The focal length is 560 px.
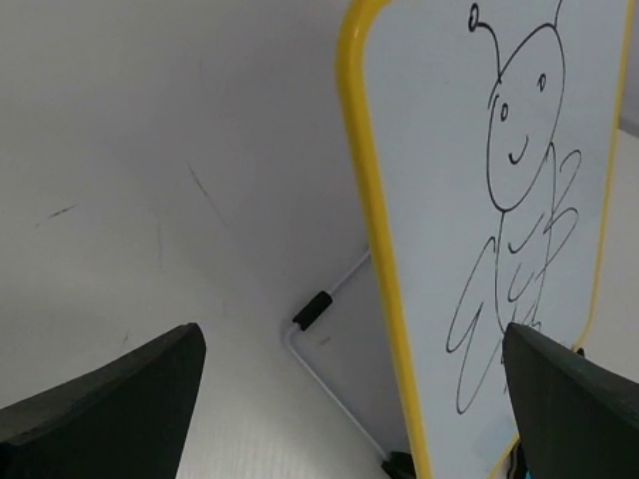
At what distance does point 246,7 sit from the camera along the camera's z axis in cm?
37.9

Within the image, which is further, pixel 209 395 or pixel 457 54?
pixel 209 395

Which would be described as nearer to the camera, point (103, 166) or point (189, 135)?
point (103, 166)

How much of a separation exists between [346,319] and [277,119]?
136mm

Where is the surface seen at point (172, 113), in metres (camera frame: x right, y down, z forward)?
(-0.085, -0.073, 0.334)

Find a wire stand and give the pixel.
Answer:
[313,310]

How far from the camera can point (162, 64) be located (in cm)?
34.0

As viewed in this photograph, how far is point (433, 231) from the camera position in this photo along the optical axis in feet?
0.632

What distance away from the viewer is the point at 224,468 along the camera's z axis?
288 millimetres

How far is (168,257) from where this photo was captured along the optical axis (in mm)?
308

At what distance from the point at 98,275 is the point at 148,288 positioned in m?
0.026

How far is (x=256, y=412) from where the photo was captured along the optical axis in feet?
0.996

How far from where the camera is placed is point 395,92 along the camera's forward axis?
157 mm

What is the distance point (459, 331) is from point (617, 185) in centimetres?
37.8

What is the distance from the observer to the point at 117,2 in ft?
1.115

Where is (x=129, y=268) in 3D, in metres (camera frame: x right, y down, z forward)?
(-0.100, 0.016, 0.297)

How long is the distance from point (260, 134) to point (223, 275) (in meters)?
0.095

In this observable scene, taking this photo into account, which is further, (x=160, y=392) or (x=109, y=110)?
(x=109, y=110)
